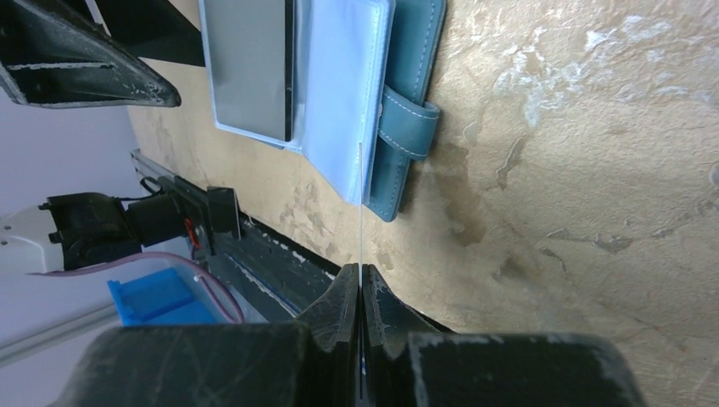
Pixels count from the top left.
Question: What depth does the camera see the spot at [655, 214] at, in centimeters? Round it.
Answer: 11 centimeters.

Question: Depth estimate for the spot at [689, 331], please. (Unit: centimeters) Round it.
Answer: 11 centimeters.

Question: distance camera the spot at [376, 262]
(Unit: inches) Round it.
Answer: 9 inches.

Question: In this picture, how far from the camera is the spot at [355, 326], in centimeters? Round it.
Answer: 9 centimeters.

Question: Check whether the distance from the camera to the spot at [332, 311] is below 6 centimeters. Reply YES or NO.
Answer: NO.

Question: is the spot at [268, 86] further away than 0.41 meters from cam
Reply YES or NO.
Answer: NO.

